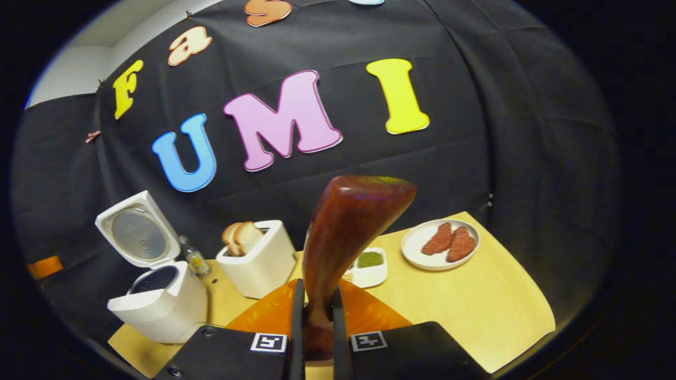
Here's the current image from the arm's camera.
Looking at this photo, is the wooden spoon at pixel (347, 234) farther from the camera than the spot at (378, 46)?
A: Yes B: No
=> B
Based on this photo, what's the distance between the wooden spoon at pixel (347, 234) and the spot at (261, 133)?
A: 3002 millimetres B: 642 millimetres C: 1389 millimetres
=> B
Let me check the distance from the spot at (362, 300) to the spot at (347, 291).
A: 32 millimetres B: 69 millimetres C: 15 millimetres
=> C
